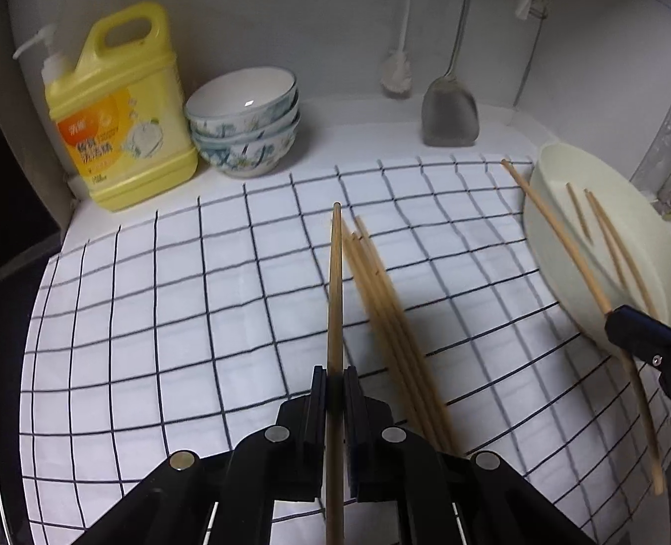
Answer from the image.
Of the pair the surface at [303, 121] and the surface at [372, 304], the one farther out is the surface at [303, 121].
The distance of the surface at [372, 304] from the hanging metal spatula near [448, 111] is about 281 millimetres.
The distance separating the pump near [120, 111] and the surface at [351, 274] is roughly 270 millimetres.
From the camera's viewpoint, the farther of the hanging metal spatula near [448, 111] and the pump near [120, 111] is the hanging metal spatula.
Measured in 3D, the distance from the surface at [128, 203] to the surface at [303, 121] is 245 millimetres.
